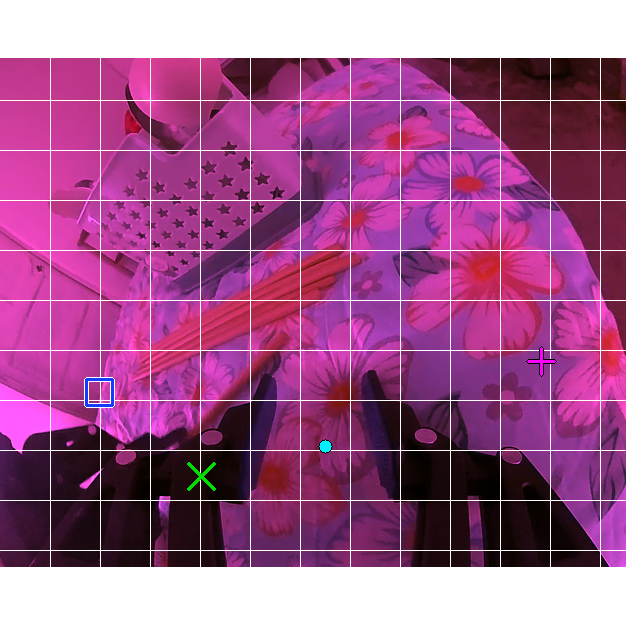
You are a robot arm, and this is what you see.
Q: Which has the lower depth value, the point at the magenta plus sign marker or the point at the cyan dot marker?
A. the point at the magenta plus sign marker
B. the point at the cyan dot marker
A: A
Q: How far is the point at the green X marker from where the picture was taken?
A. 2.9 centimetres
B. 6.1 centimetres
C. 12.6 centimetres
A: B
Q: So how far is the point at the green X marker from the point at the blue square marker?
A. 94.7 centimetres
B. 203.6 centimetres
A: B
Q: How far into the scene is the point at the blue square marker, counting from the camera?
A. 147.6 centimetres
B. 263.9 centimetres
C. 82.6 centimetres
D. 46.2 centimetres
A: A
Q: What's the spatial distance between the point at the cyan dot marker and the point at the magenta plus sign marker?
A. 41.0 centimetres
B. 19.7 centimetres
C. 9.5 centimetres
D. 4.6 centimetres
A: C
